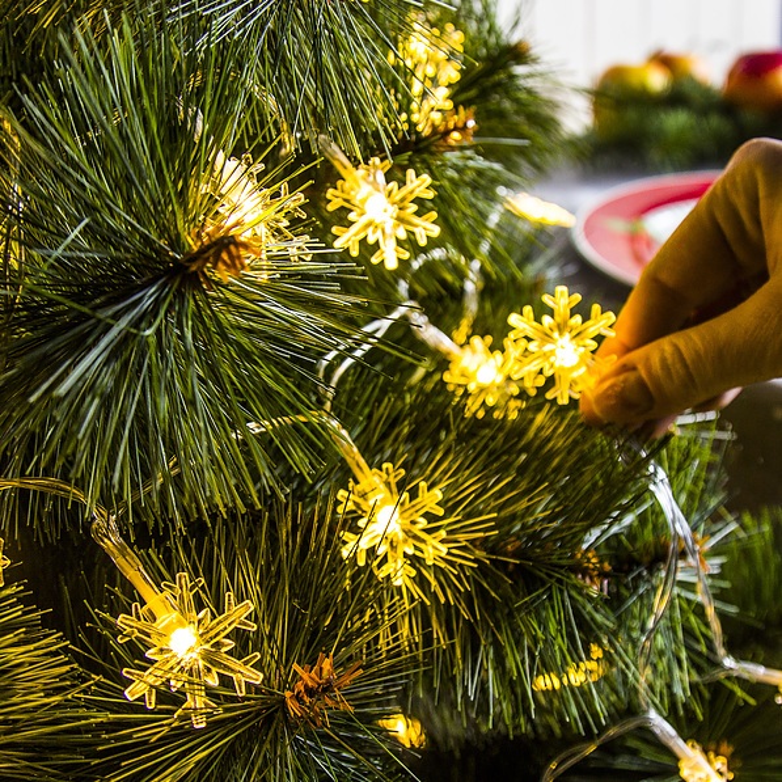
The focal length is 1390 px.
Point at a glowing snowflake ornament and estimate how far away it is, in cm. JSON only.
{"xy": [187, 649], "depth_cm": 40.5}
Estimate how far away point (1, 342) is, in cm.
38.9
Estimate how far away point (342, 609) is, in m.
0.423
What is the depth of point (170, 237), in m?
0.375
